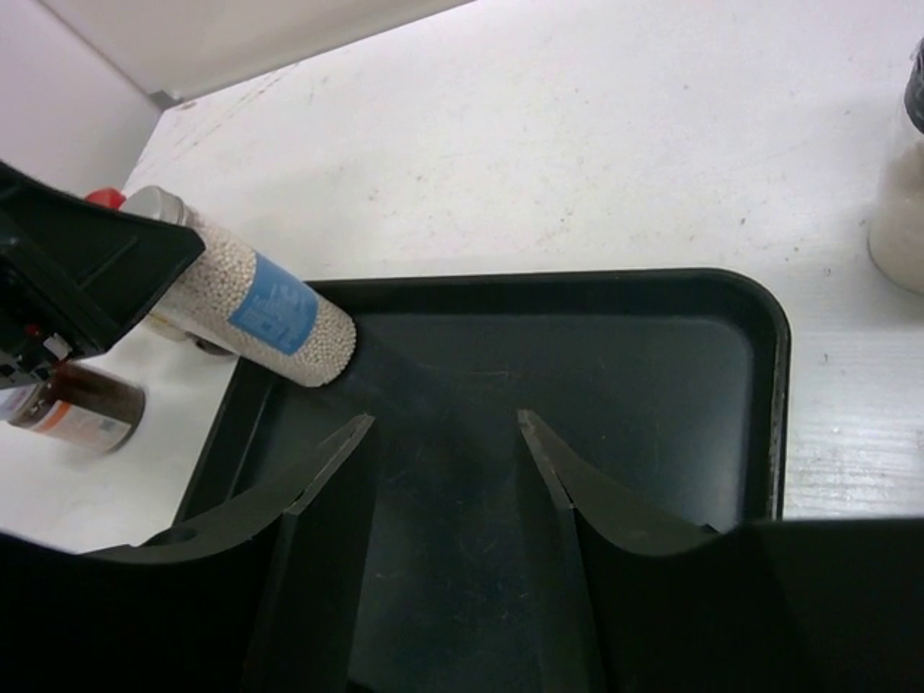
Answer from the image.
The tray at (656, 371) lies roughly 0.169 meters from the fingertips.
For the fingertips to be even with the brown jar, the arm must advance 0.167 meters.
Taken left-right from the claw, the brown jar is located 0.284 meters left.
